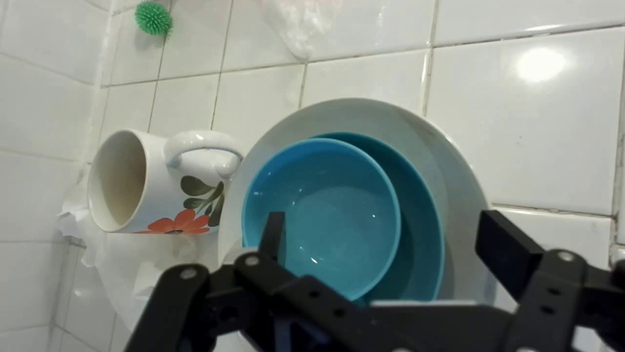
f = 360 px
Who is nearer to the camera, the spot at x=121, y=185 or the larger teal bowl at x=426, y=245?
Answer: The larger teal bowl at x=426, y=245 is nearer.
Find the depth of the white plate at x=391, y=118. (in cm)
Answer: About 24.1 cm from the camera.
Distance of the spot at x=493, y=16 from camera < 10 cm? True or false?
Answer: False.
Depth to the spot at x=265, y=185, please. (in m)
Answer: The spot at x=265, y=185 sits about 0.243 m away.
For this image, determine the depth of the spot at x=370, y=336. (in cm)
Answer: 7.5 cm.
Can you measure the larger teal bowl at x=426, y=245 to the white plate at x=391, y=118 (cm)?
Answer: About 8.7 cm, straight-line.
